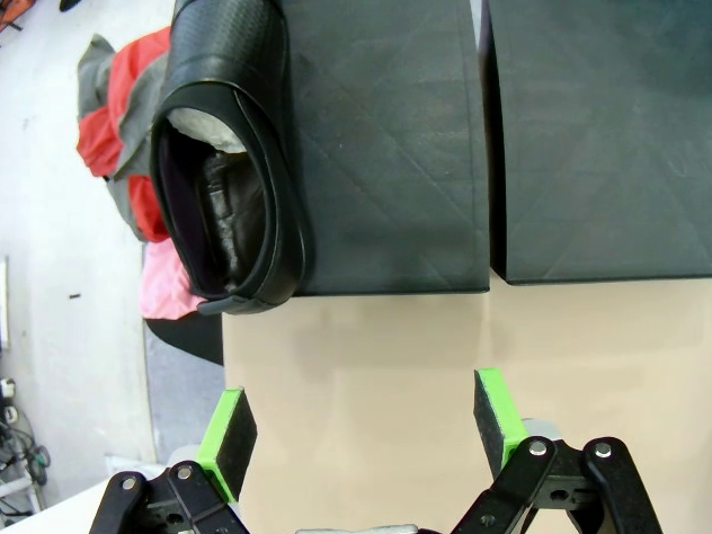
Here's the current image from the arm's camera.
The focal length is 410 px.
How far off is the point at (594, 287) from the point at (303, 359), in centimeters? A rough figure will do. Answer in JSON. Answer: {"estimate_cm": 26}
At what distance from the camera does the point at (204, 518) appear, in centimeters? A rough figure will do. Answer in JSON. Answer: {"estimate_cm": 7}
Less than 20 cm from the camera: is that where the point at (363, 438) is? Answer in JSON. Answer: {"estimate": false}
